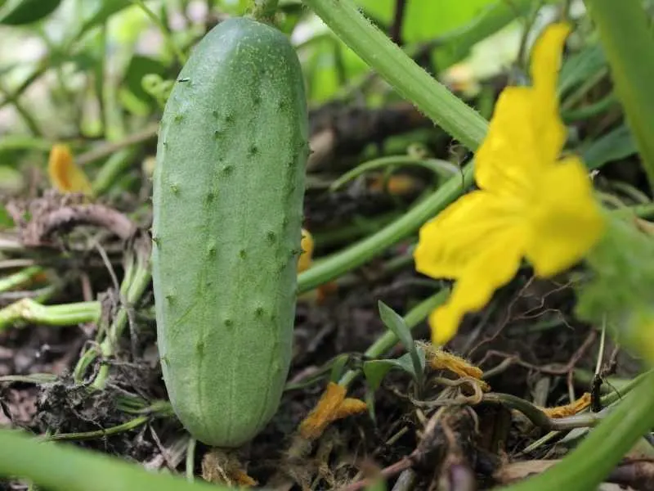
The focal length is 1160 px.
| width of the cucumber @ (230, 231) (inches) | 1.5 |
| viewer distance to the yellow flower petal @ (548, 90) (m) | 0.228 |
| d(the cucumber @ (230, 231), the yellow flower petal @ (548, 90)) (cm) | 9.7 |
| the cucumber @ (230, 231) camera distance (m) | 0.292 |
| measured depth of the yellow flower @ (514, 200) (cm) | 23.7 |
